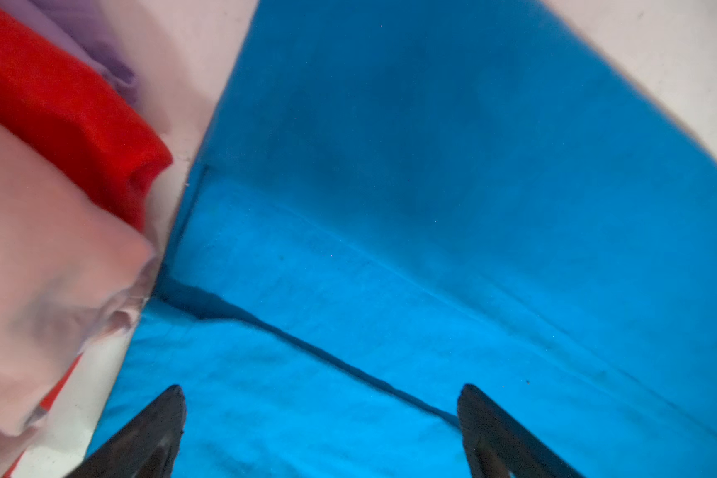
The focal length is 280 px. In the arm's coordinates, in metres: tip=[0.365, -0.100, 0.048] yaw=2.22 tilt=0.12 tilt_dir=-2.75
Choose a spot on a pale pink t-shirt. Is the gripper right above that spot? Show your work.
Pale pink t-shirt: at (7, 258)
Spot straight below the gripper: (315, 331)
Gap right in the picture ~ -0.074 m
Gap up in the picture ~ 0.054 m
Picture right, in the arm's axes = (cos(yaw), sin(yaw)) = (cos(2.22), sin(2.22)) = (-0.605, 0.797)
Picture up, in the arm's axes = (-sin(yaw), cos(yaw)) = (-0.797, -0.605)
Move = gap right * picture right + gap up * picture up = -0.074 * (-0.605, 0.797) + 0.054 * (-0.797, -0.605) = (0.002, -0.092) m
New position = tip + move = (0.365, -0.100) + (0.002, -0.092) = (0.367, -0.192) m
Distance to move = sqrt(0.002**2 + (-0.092)**2) = 0.092 m
Lined up (within 0.02 m)? 0.092 >= 0.02, so no
